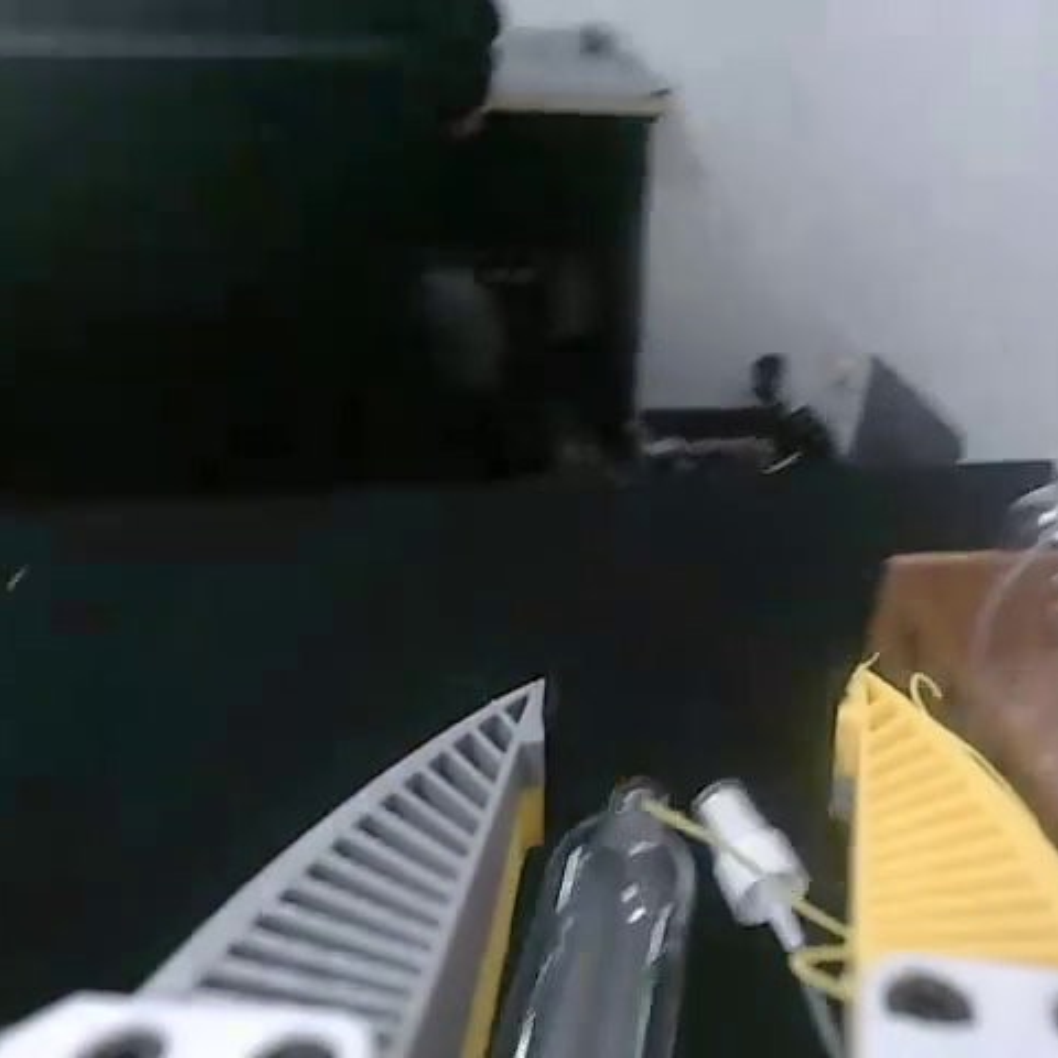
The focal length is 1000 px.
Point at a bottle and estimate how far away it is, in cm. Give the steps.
Location: (600, 975)
Opposite edges: (537, 915), (685, 938)
Apparent size = sqrt((685 - 537)^2 + (938 - 915)^2) = 150 px
Actual size: about 4.7 cm
Distance from the camera = focal length * actual size / apparent size = 1000 * 4.7 / 150 = 31.3 cm
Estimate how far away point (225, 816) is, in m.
0.336
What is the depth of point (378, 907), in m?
0.087
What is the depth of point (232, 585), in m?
0.437
